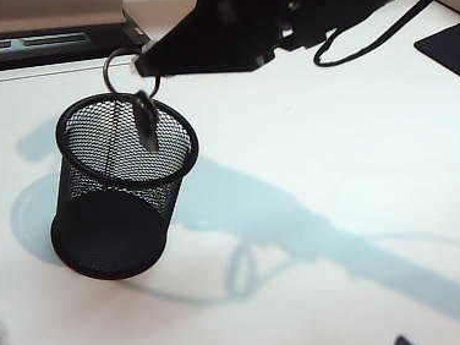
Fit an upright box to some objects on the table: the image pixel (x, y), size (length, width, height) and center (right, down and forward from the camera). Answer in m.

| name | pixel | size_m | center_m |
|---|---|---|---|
| black mesh pen holder | [116, 197] | [0.086, 0.083, 0.096] | [-0.076, 0.012, 0.392] |

